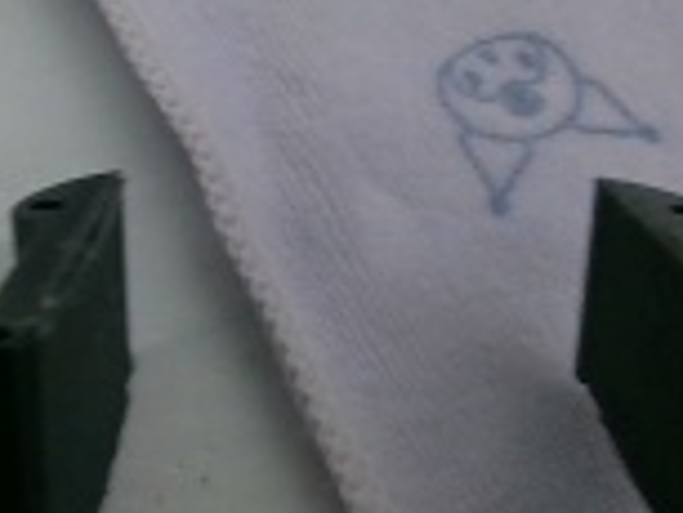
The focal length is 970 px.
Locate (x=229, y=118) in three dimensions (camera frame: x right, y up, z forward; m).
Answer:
(-0.012, 0.015, 0.106)

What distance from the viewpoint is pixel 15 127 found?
11.5cm

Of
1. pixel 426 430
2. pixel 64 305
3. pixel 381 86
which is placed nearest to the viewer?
pixel 64 305

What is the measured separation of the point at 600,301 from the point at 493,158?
0.025m

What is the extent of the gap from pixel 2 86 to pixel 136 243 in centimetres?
3.0

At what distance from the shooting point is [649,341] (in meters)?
0.085

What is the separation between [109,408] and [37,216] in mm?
18

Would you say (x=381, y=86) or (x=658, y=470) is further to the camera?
(x=381, y=86)

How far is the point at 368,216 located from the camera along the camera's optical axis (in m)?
0.102

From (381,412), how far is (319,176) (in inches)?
1.04

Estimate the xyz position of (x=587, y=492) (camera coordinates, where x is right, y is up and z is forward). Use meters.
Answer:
(0.022, -0.022, 0.093)

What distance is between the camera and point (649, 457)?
85 millimetres

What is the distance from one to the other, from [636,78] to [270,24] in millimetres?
49

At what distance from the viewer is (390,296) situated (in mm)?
99

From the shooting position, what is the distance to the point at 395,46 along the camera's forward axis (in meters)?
0.121

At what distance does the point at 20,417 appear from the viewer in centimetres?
6.5

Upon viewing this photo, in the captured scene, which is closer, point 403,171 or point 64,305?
point 64,305

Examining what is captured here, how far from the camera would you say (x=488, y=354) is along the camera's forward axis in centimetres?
9.8

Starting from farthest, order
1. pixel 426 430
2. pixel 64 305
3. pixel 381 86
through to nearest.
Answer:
1. pixel 381 86
2. pixel 426 430
3. pixel 64 305

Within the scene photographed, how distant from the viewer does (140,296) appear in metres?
0.106

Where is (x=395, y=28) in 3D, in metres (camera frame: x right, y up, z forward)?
(0.007, 0.029, 0.123)

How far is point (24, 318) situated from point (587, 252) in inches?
2.47

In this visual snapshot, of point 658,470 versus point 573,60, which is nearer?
point 658,470
